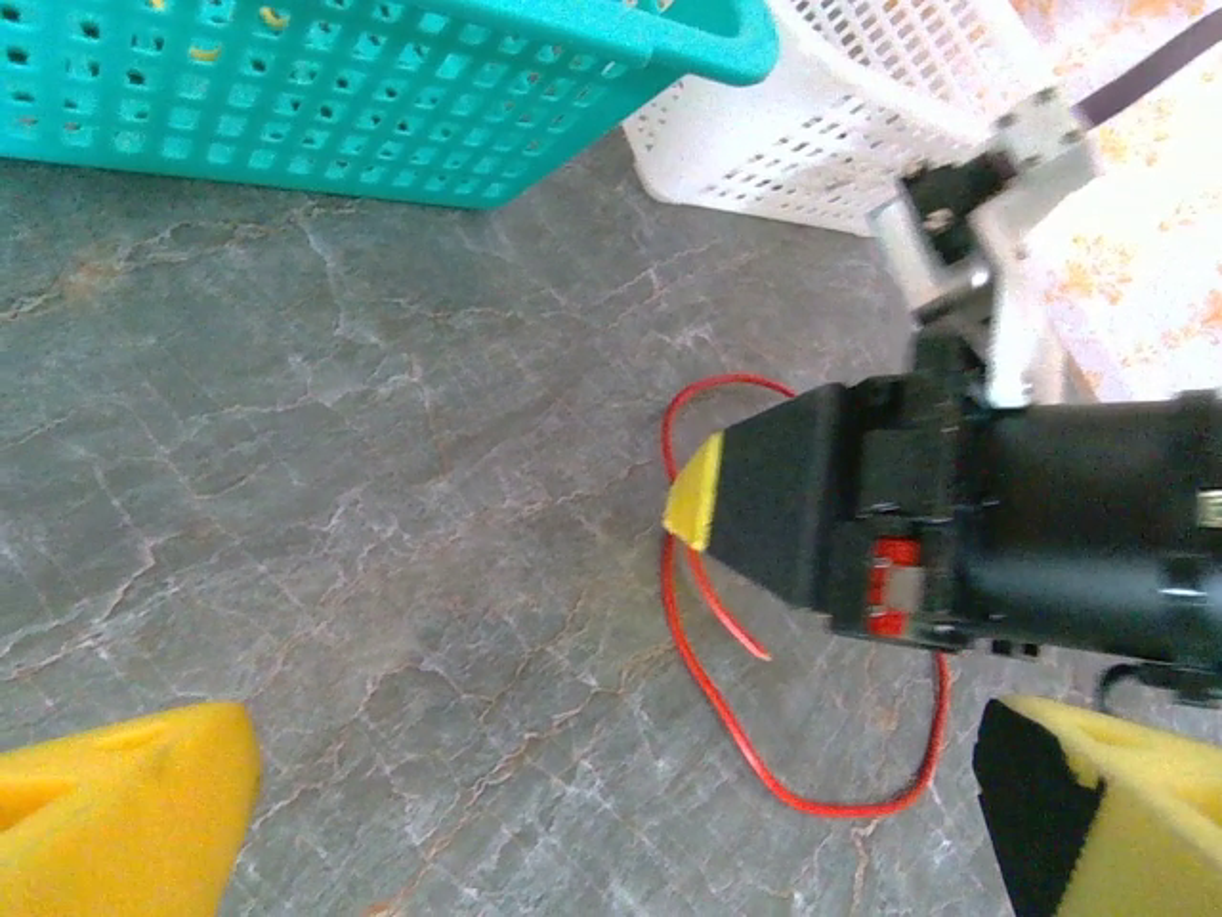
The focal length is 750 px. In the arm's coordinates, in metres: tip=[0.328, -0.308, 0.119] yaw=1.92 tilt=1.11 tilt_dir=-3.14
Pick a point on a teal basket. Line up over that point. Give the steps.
Teal basket: at (451, 104)
Going straight down, the gripper lands at: (352, 817)
Offset right in the image ≈ -0.023 m (measured in the arm's xy plane; from this camera angle, the point appears right of the landing spot)
Offset up in the image ≈ 0.164 m
Image right, in the arm's axes = (cos(yaw), sin(yaw)) = (cos(1.92), sin(1.92)) = (-0.342, 0.940)
Image up, in the arm's axes = (-sin(yaw), cos(yaw)) = (-0.940, -0.342)
Move = offset right · image right + offset up · image up = -0.023 · (-0.342, 0.940) + 0.164 · (-0.940, -0.342) = (-0.146, -0.078) m
Goal = tip + move = (0.328, -0.308) + (-0.146, -0.078) = (0.182, -0.386) m
Distance to move = √((-0.146)² + (-0.078)²) = 0.166 m
Lined up before the move (within 0.02 m)? 0.166 ≥ 0.02, so no
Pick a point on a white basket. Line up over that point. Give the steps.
White basket: at (881, 85)
Going straight down, the gripper lands at: (352, 817)
Offset right in the image ≈ 0.100 m
Offset up in the image ≈ 0.215 m
Image right, in the arm's axes = (cos(yaw), sin(yaw)) = (cos(1.92), sin(1.92)) = (-0.342, 0.940)
Image up, in the arm's axes = (-sin(yaw), cos(yaw)) = (-0.940, -0.342)
Move = offset right · image right + offset up · image up = 0.100 · (-0.342, 0.940) + 0.215 · (-0.940, -0.342) = (-0.236, 0.020) m
Goal = tip + move = (0.328, -0.308) + (-0.236, 0.020) = (0.092, -0.288) m
Distance to move = √((-0.236)² + 0.020²) = 0.237 m
Lined up before the move (within 0.02 m)? 0.237 ≥ 0.02, so no
